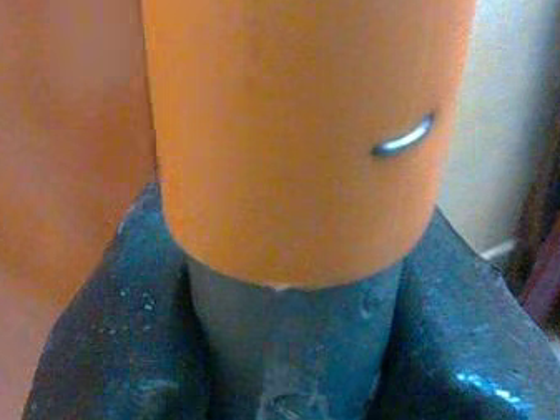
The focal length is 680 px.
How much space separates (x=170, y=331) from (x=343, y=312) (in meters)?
0.017

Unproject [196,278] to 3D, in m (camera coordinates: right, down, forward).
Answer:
(-0.008, 0.006, 0.064)

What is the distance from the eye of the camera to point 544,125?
89.1cm

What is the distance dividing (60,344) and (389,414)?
3.4cm

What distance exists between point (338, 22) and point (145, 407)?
0.037 metres

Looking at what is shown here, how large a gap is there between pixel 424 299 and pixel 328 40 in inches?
1.18

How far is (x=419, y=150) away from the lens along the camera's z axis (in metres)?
0.058

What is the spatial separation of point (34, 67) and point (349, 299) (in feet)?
1.462

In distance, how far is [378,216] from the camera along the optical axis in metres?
0.058

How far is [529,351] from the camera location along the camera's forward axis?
0.218 ft

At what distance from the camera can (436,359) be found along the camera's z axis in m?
0.066

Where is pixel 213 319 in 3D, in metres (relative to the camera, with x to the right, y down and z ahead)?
(-0.006, 0.010, 0.065)

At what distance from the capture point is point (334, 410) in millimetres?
70

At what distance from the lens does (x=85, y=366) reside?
0.062 m

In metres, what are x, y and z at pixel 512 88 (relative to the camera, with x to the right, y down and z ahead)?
(0.267, -0.141, 0.797)

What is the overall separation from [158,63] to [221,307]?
0.023 meters

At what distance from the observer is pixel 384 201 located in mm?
58

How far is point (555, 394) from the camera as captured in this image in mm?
64
